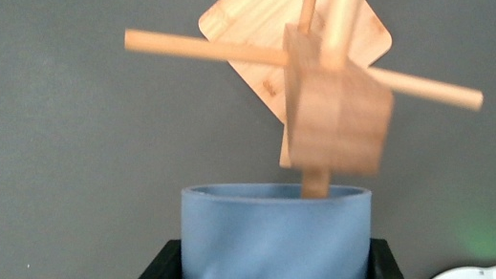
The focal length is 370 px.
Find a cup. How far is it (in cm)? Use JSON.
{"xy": [275, 260], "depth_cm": 12.4}
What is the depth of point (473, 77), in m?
0.443
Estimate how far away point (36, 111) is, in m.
0.432
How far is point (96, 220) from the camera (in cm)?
48.1
